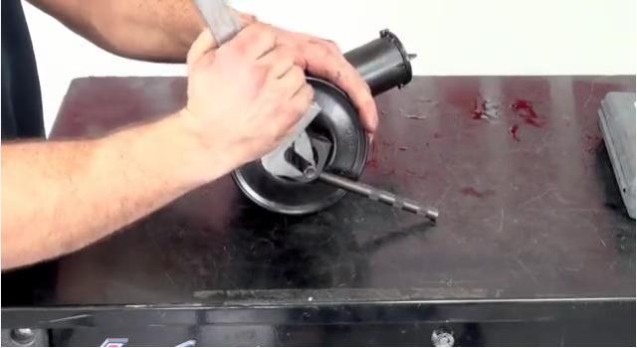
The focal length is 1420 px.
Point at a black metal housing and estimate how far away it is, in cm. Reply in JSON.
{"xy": [336, 129], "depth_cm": 125.0}
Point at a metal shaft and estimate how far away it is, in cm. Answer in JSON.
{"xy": [380, 196], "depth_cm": 124.6}
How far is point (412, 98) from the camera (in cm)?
142.8
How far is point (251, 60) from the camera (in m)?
1.14
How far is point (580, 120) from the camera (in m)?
1.39
